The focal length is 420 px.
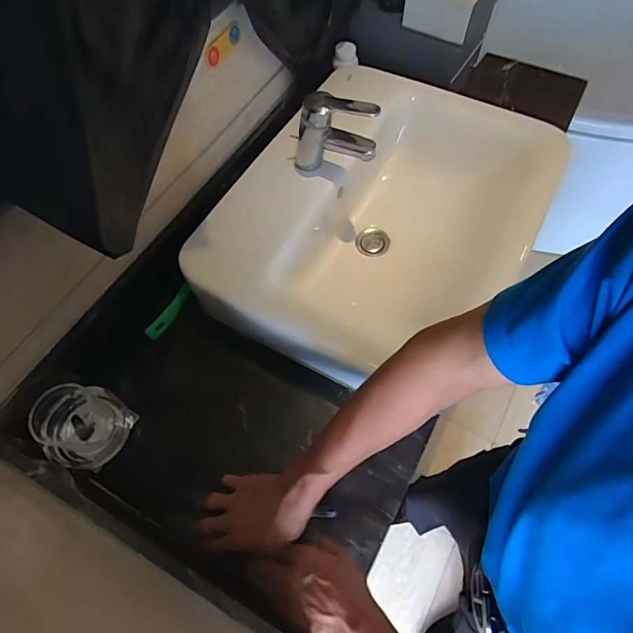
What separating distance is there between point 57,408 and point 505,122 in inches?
30.52

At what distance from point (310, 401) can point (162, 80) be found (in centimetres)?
43.5

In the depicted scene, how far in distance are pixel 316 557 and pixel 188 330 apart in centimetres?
38.7

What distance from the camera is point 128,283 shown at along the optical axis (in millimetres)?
609

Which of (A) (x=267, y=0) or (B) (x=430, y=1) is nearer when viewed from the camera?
(A) (x=267, y=0)

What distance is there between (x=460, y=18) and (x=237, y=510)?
0.85 m

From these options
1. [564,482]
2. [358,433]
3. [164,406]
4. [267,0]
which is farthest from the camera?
[164,406]

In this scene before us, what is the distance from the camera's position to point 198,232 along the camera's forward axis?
2.036ft

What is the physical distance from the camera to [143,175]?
0.45 metres

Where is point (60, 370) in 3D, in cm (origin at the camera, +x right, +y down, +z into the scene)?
(-34.0, 7.2, 55.8)

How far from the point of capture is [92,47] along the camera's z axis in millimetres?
364

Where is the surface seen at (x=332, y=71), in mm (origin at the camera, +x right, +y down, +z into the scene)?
(30, -470, 804)

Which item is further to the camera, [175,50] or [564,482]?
[175,50]

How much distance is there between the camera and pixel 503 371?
31.8cm

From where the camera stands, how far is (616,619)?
0.728 feet

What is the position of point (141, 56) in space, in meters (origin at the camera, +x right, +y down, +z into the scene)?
(-0.168, -0.250, 0.404)

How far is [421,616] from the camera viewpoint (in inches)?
41.93

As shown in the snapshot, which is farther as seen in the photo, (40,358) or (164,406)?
(164,406)

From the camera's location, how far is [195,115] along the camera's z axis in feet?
1.94

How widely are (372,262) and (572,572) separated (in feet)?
1.85

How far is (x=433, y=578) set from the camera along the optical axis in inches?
43.33

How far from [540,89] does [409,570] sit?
3.880 ft

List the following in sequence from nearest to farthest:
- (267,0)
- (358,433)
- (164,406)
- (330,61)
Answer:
1. (358,433)
2. (267,0)
3. (164,406)
4. (330,61)
